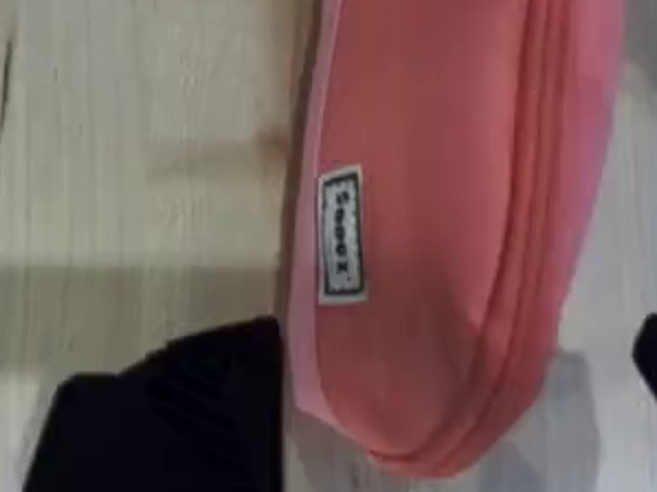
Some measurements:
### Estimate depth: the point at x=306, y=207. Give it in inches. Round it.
9in.

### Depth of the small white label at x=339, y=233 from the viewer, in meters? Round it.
0.22m.

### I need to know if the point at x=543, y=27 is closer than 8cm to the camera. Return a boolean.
False

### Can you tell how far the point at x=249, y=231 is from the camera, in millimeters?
259mm.

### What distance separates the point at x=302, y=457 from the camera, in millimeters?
251mm.

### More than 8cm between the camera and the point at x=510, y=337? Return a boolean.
True

